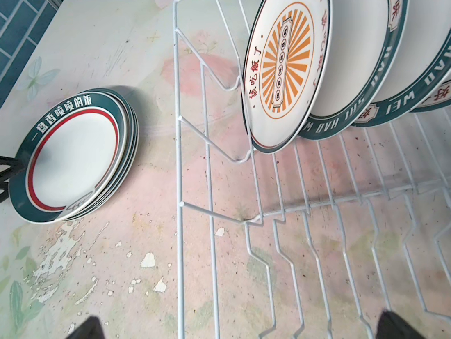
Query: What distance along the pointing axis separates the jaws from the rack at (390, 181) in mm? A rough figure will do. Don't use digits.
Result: One hundred ninety-seven millimetres.
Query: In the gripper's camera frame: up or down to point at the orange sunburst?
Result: Up.
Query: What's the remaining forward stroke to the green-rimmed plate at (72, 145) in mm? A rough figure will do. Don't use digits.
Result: Three hundred fifty-four millimetres.
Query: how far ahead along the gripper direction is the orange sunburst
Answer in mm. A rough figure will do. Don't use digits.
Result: Two hundred fifty millimetres.
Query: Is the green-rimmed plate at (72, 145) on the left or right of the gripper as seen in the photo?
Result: Left.
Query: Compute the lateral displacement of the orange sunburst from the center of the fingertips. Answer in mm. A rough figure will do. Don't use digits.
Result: Sixty-one millimetres to the right.
